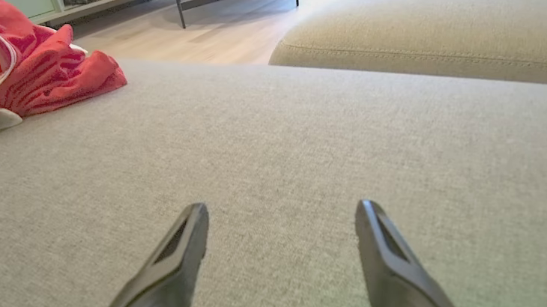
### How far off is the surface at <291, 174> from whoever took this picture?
The camera is 19 centimeters from the surface at <291, 174>.

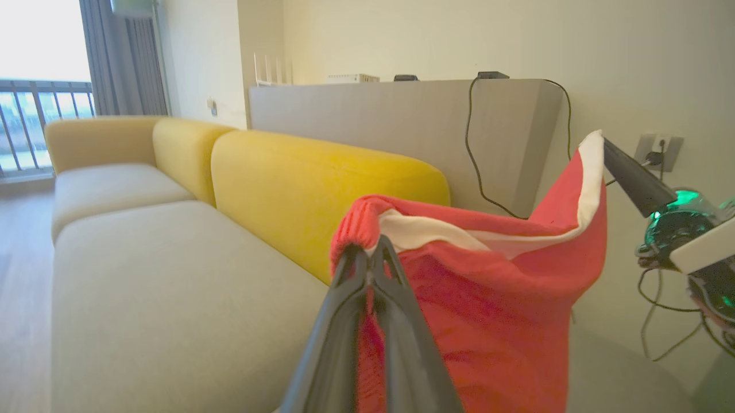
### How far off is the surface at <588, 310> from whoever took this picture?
The camera is 87 centimeters from the surface at <588, 310>.

